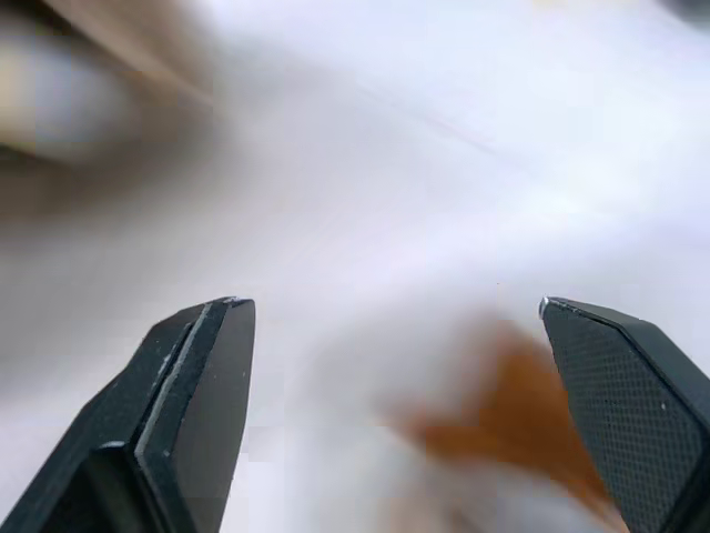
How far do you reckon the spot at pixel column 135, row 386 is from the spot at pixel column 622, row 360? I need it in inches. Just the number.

3.0

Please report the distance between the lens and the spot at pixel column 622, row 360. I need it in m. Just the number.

0.073

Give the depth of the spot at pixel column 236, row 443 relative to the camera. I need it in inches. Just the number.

3.2

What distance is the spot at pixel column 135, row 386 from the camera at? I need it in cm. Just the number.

6.2

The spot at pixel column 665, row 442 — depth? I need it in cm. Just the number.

6.3

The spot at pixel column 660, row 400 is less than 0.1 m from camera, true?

Yes

